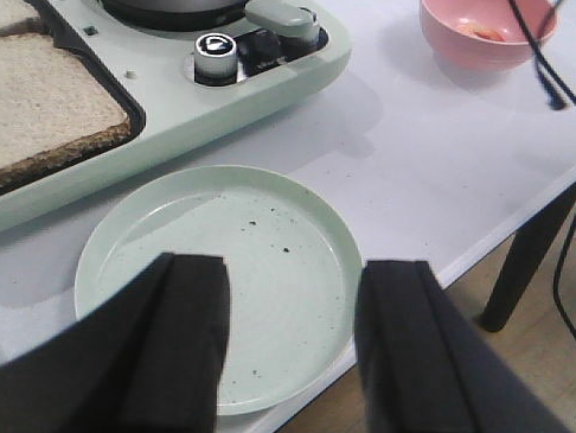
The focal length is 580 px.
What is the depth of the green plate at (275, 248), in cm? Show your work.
Real size ≈ 18.3 cm
Edge pixels: (119, 202), (342, 356)
Apparent size = √((342 - 119)² + (356 - 202)²) = 271 px
Distance = focal length × real size / apparent size = 580 × 18.3 / 271 = 39.2 cm
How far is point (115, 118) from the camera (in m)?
0.389
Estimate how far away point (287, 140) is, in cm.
49.9
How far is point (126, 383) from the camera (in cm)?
7.8
